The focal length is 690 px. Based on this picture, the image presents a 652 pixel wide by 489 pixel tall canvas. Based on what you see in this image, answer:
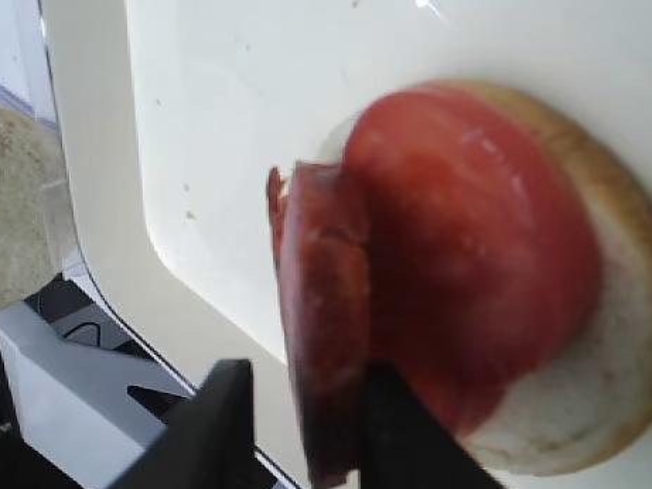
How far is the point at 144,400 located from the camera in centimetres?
42.6

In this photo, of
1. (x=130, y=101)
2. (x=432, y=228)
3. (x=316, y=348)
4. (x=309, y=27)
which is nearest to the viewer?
(x=316, y=348)

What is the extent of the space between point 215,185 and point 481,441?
0.112 metres

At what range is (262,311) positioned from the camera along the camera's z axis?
0.228m

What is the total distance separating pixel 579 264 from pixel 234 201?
0.401 ft

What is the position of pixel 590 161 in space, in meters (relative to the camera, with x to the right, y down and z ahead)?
(0.044, -0.014, 0.117)

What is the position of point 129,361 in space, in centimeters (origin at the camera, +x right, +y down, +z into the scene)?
(-12.0, 7.1, 42.2)

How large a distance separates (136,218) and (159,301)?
33 millimetres

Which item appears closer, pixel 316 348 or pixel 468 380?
pixel 316 348

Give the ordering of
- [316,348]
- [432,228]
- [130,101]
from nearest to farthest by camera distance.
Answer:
[316,348] < [432,228] < [130,101]

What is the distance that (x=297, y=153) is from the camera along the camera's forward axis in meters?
0.181

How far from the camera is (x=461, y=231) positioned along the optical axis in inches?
4.77

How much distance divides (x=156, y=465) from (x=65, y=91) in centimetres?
16.8

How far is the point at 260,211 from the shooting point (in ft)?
0.671

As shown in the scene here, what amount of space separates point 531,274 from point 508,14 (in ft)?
0.155

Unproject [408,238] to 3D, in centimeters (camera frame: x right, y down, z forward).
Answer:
(1.6, -0.1, 13.2)

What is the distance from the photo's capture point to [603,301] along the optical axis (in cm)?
11.9

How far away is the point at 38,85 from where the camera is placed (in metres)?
0.222

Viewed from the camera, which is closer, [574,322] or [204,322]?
[574,322]

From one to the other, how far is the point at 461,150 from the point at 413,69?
3.7cm

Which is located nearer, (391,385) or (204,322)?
(391,385)

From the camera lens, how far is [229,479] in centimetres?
9.5

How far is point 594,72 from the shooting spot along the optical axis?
117 millimetres
